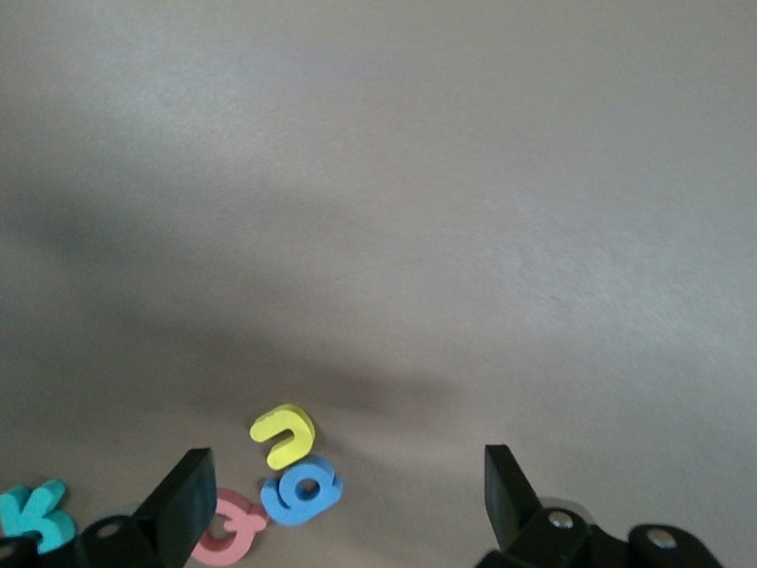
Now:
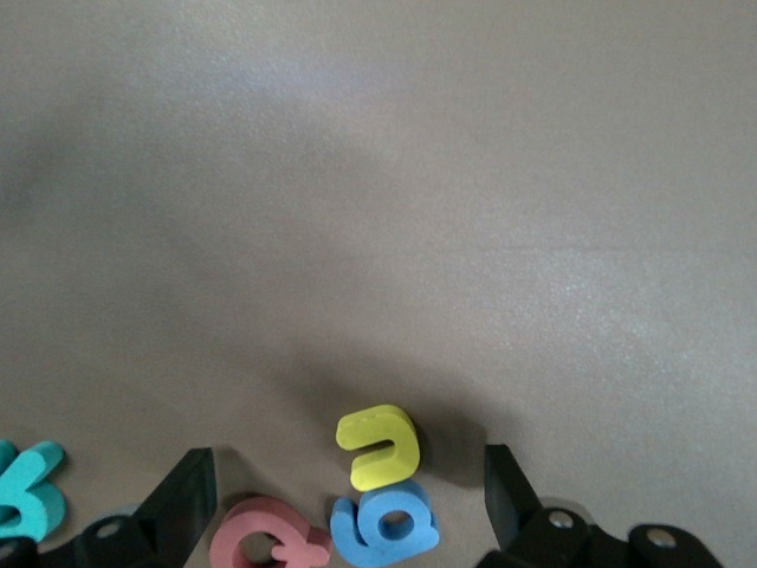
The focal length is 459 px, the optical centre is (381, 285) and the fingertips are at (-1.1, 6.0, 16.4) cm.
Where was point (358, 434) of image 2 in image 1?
[265, 429]
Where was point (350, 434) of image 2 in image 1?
[260, 430]
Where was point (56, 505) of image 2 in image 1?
[66, 524]
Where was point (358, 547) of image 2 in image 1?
[284, 511]
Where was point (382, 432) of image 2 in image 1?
[281, 424]
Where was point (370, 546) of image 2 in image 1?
[292, 508]
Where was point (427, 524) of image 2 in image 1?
[329, 485]
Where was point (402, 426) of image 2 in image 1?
[295, 417]
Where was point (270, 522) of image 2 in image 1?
[219, 505]
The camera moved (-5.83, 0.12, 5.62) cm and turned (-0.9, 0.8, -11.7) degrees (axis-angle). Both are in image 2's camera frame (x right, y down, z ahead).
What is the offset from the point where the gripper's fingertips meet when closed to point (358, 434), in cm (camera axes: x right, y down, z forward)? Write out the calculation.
Match in image 1: (265, 429)
Lens distortion: small
Corrected for the turn = (265, 429) rotated by (0.9, -0.8, 11.7) degrees = (233, 395)
Disparity in x = 233 − 358 = -125 px
Pixels from centre = 233 − 381 = -148 px
Depth = (focal length × move right − pixels from centre × move ahead) ÷ disparity = (459 × (-5.83) − (-148) × 5.62) ÷ (-125) = (-2675.97 − (-831.76)) ÷ (-125) = -1844.21 ÷ (-125) = 14.8 cm
Right of the camera = (x − centre x) × depth ÷ focal length = (358 − 381) × 14.8 ÷ 459 = -0.7 cm
Down from the camera = (y − centre y) × depth ÷ focal length = (434 − 285) × 14.8 ÷ 459 = 4.8 cm
From the fingertips = (right, down, depth) − fingertips = (-0.7, 4.8, 14.8) − (-1.1, 6.0, 16.4) = (0.4, -1.2, -1.6) cm
Between the fingers? maybe
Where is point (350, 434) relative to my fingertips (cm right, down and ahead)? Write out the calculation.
Match in image 1: (260, 430)
Lens distortion: small
Corrected for the turn = (260, 430) rotated by (0.9, -0.8, 11.7) degrees = (228, 395)
Disparity in x = 228 − 350 = -122 px
Pixels from centre = 228 − 381 = -153 px
Depth = (focal length × move right − pixels from centre × move ahead) ÷ disparity = (459 × (-5.83) − (-153) × 5.62) ÷ (-122) = (-2675.97 − (-859.86)) ÷ (-122) = -1816.11 ÷ (-122) = 14.9 cm
Right of the camera = (x − centre x) × depth ÷ focal length = (350 − 381) × 14.9 ÷ 459 = -1.0 cm
Down from the camera = (y − centre y) × depth ÷ focal length = (434 − 285) × 14.9 ÷ 459 = 4.8 cm
From the fingertips = (right, down, depth) − fingertips = (-1.0, 4.8, 14.9) − (-1.1, 6.0, 16.4) = (0.1, -1.2, -1.5) cm
Between the fingers? maybe
